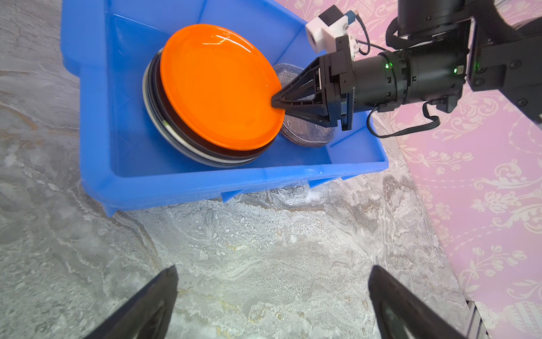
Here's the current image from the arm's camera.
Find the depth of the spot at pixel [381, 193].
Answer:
The spot at pixel [381, 193] sits about 481 millimeters away.
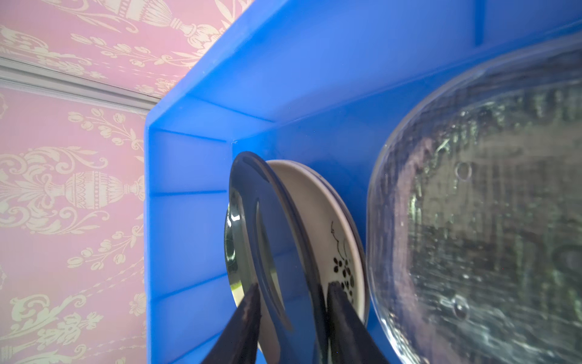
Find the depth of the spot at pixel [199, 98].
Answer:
The spot at pixel [199, 98] sits about 146 millimeters away.
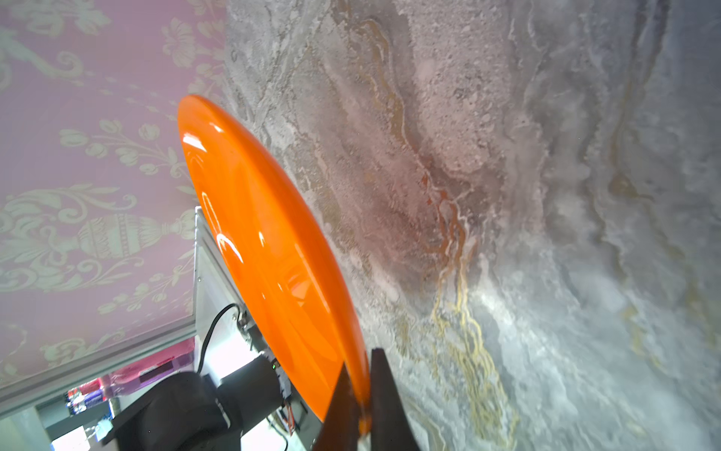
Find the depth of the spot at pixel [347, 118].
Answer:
The spot at pixel [347, 118] sits about 196 millimeters away.
